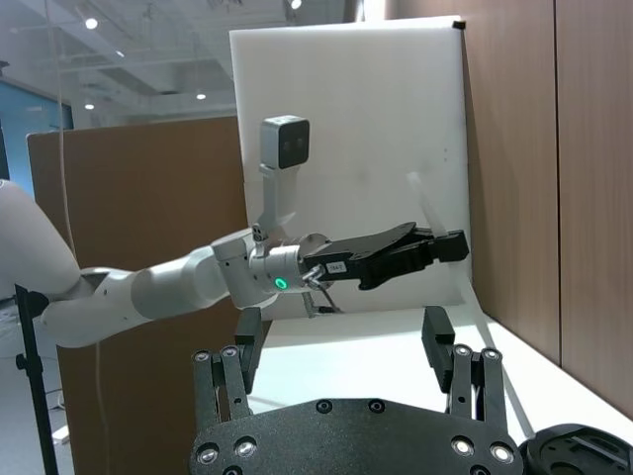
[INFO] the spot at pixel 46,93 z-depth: 370.9cm
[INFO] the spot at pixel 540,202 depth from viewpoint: 62.2cm
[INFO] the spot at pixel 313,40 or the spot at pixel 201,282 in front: the spot at pixel 201,282
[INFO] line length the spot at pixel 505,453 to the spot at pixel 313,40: 89.6cm
